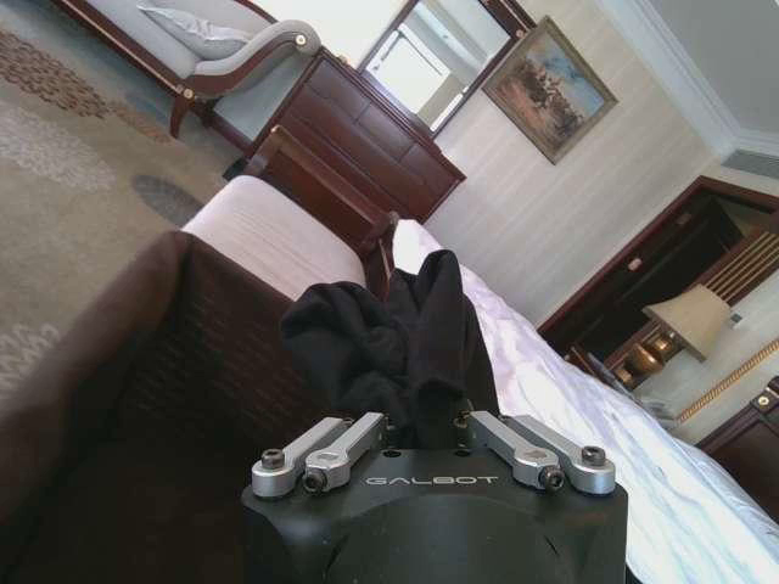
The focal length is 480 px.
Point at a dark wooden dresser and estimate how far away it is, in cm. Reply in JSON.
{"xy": [334, 112], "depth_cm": 278.0}
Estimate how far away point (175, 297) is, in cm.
37.1
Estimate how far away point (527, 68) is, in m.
3.239
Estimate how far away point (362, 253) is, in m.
1.653
